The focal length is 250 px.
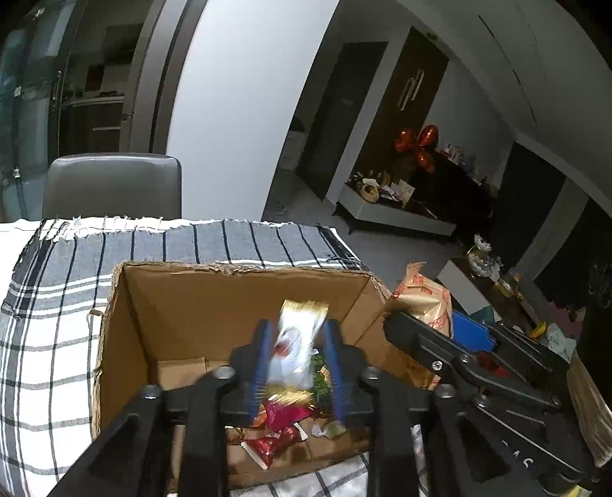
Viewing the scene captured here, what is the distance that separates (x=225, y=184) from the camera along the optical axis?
1.250 metres

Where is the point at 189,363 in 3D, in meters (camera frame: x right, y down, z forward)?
(-0.130, 0.127, 0.231)

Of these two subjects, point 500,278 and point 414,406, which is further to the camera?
point 500,278

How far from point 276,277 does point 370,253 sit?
83.29 inches

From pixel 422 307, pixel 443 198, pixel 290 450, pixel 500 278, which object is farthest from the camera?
pixel 443 198

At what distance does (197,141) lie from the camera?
1.035 meters

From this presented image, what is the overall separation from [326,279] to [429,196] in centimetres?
308.5

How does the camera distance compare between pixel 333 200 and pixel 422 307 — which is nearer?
pixel 422 307

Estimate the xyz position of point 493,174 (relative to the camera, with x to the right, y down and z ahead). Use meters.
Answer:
(3.390, -1.389, 3.353)

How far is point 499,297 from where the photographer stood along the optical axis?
1554 millimetres

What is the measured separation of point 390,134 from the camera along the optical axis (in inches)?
88.14

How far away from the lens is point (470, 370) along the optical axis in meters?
0.074

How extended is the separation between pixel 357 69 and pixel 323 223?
1.948 meters

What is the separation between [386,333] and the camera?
0.392 feet

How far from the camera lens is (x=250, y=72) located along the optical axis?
916 millimetres

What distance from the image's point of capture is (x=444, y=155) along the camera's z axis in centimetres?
251.9

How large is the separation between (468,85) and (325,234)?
3.317 meters

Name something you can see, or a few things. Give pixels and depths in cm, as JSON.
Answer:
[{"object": "open cardboard box", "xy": [189, 308], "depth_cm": 18.7}]
